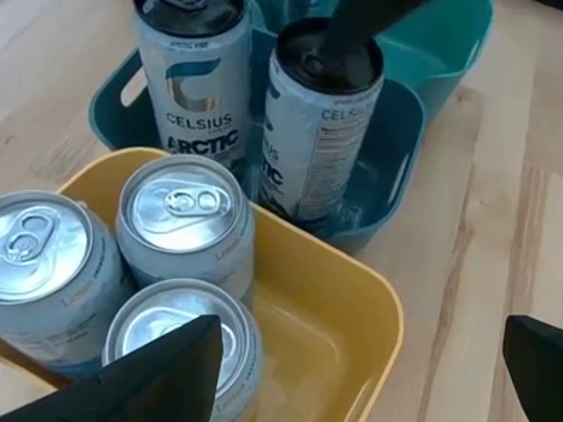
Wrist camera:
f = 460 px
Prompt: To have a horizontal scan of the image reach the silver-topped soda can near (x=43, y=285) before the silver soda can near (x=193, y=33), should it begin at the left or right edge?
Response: Left.

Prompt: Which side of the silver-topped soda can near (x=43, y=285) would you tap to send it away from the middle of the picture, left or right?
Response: Right.

